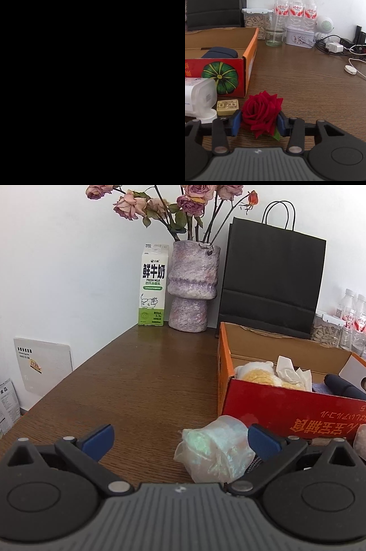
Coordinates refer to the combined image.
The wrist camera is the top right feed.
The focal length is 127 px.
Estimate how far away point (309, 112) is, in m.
0.185
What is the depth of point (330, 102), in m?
0.202
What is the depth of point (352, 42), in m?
0.484
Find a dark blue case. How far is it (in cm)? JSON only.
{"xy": [220, 53], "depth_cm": 25.5}
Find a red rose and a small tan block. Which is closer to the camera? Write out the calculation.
Red rose: at (261, 111), depth ≈ 12.4 cm
Small tan block: at (227, 104), depth ≈ 17.7 cm
Depths: 12.4 < 17.7
Answer: red rose
